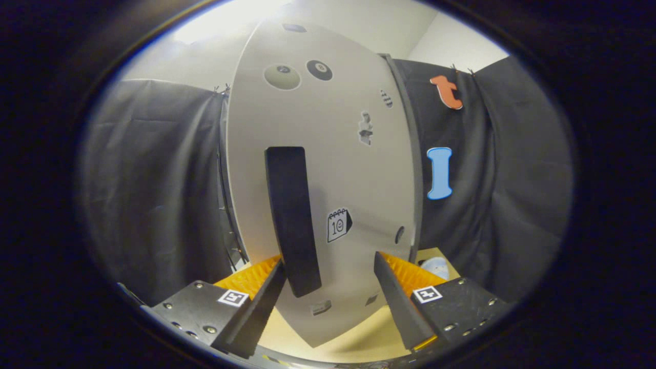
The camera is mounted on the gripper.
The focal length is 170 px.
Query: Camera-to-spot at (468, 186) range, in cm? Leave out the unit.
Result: 77.4
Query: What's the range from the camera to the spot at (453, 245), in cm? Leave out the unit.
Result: 87.1
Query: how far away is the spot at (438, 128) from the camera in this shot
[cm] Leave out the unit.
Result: 74.3
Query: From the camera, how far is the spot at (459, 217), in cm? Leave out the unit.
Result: 82.6
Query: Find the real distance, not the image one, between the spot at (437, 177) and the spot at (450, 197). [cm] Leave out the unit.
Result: 16.8
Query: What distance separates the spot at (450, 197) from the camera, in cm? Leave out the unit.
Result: 81.5
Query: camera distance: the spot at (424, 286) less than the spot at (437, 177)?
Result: Yes
